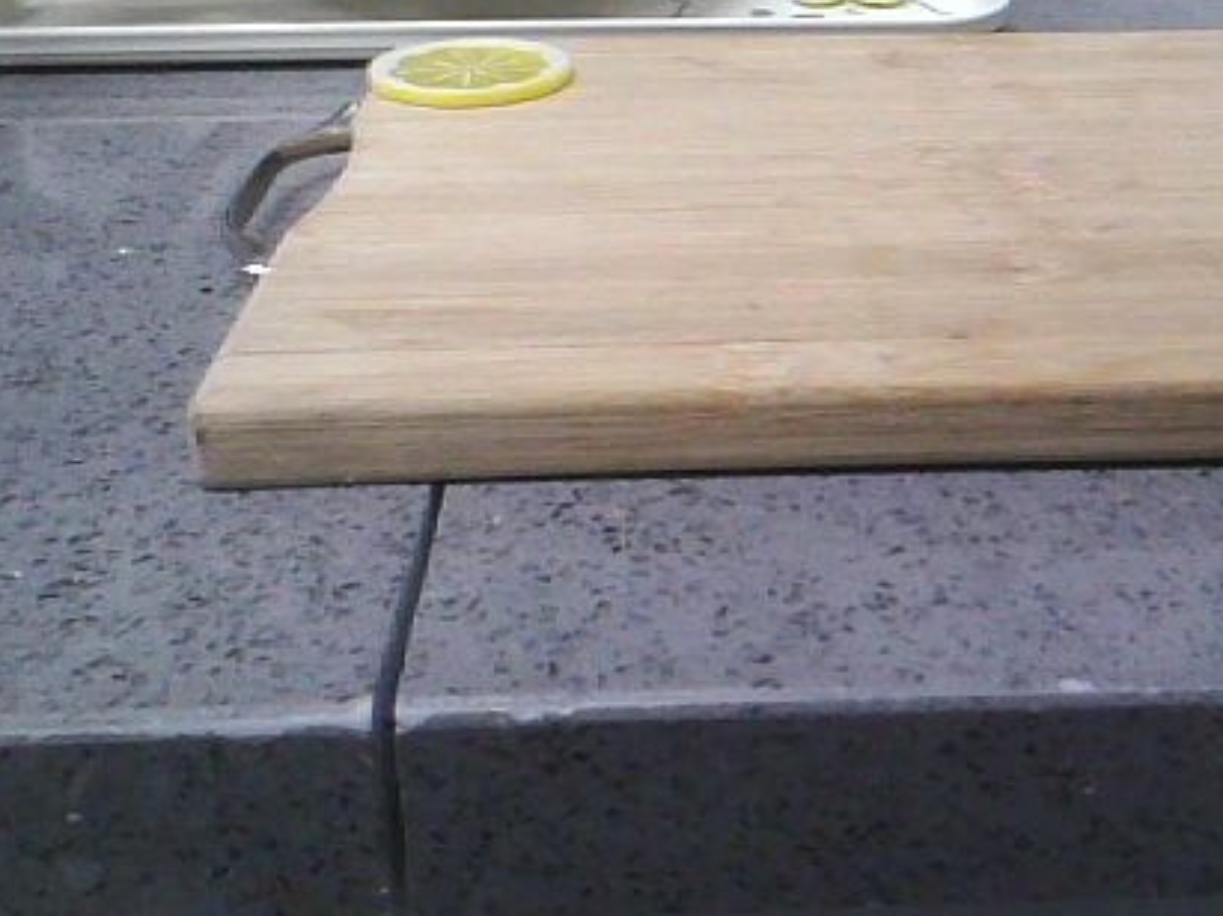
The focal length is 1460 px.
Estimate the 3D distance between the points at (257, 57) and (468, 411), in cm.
28.2
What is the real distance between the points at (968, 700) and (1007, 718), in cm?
0.6
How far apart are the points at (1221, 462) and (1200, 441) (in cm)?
0.6
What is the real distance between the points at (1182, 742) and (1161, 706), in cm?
0.8
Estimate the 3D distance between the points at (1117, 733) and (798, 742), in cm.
4.6
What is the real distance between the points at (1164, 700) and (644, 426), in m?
0.10
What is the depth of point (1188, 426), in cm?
25.9
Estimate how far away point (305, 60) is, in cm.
49.0
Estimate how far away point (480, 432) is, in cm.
25.2
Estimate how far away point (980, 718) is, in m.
0.21
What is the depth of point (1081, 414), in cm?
25.6
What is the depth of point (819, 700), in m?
0.21
